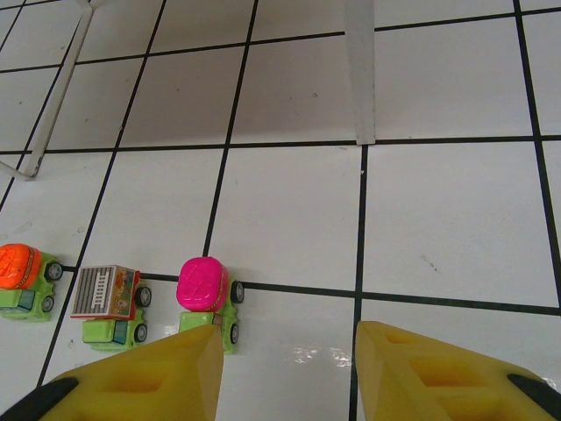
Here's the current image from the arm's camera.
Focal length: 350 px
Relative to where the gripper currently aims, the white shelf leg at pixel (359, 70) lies 3.6 cm to the right and 6.0 cm up.
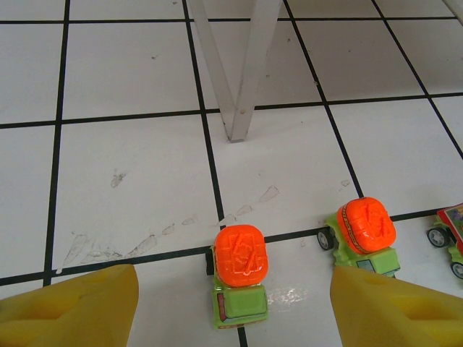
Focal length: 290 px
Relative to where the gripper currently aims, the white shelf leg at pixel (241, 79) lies 0.4 cm to the right and 5.0 cm up.
